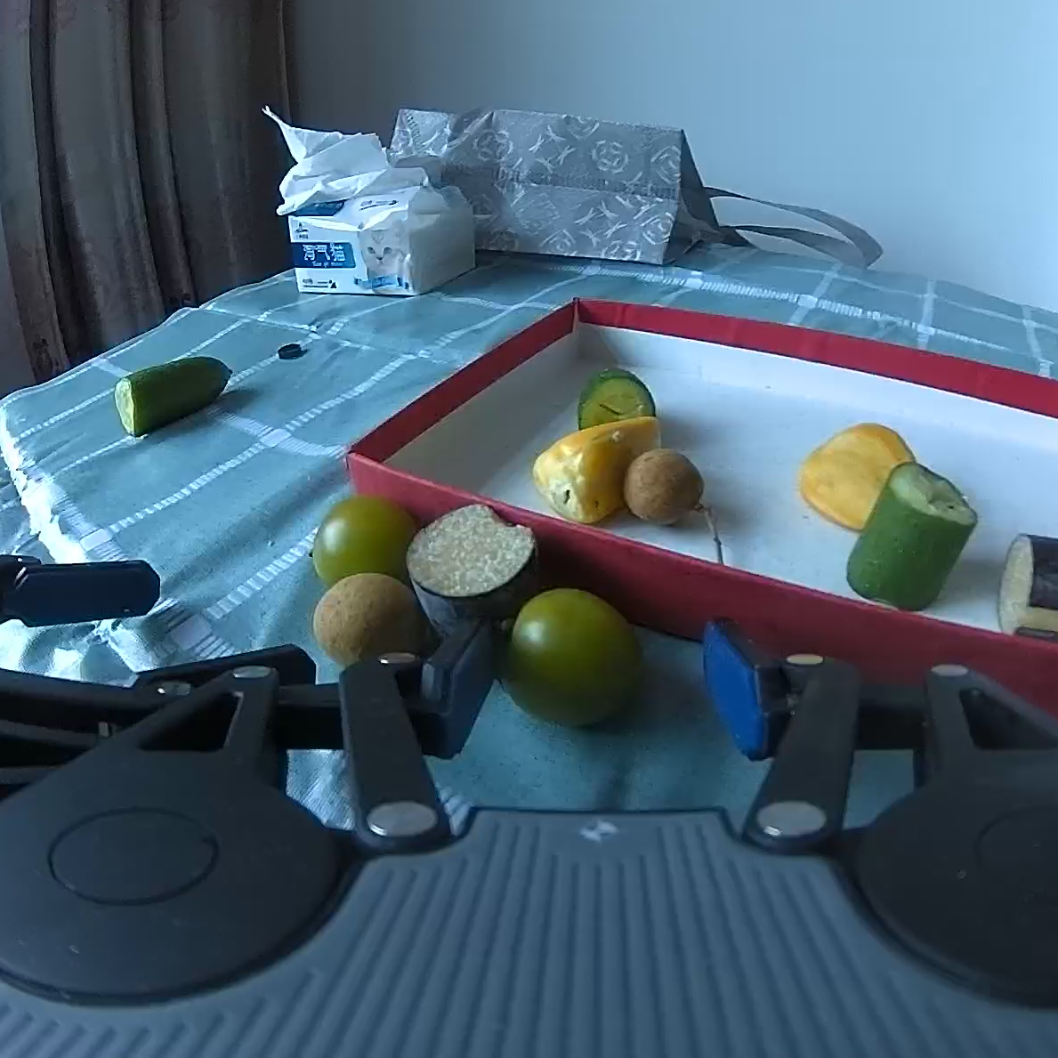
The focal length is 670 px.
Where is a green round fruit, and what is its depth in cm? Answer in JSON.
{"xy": [573, 662], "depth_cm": 15.1}
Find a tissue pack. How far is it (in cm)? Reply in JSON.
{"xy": [405, 240], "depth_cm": 46.0}
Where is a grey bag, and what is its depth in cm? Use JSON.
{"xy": [548, 184], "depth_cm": 53.8}
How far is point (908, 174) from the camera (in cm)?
64.1
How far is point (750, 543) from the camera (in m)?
0.227
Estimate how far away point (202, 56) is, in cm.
73.7
